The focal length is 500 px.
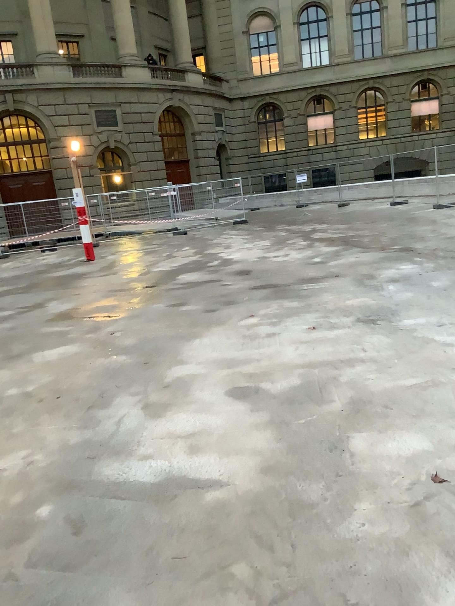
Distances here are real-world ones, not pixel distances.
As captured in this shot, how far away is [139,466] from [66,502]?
42cm

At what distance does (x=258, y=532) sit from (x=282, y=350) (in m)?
2.24

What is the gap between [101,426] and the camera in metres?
3.34

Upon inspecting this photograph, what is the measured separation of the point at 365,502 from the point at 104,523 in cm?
122

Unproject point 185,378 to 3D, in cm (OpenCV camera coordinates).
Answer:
(-33, 65, 396)

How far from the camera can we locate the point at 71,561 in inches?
85.4

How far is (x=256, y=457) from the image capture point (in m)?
2.76

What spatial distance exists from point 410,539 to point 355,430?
0.86m

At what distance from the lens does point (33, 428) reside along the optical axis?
3447mm

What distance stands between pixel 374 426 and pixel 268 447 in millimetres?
628

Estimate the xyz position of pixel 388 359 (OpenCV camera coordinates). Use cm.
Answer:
(123, 48, 382)

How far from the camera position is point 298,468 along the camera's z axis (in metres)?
2.60

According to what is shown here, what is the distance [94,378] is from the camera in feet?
13.7

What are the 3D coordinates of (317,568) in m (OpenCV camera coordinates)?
(0.36, 1.06, 1.96)

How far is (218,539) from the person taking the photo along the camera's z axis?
219 cm

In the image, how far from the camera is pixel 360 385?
11.2 ft

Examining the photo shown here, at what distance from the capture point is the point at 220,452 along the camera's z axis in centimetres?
286
